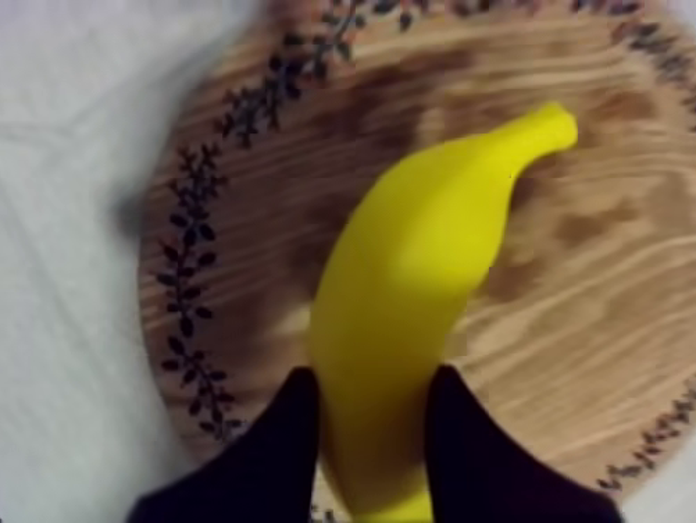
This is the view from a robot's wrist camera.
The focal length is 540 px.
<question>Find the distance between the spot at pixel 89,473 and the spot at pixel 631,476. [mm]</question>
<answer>About 292 mm, straight-line.</answer>
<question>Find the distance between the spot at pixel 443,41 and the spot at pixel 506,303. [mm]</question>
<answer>About 114 mm, straight-line.</answer>
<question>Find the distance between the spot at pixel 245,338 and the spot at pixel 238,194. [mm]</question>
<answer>About 60 mm, straight-line.</answer>
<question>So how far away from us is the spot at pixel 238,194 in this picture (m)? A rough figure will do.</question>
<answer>Its depth is about 0.20 m.</answer>
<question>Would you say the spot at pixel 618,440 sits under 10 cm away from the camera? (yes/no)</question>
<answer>no</answer>
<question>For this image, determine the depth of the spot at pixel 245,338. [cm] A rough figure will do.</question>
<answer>22 cm.</answer>
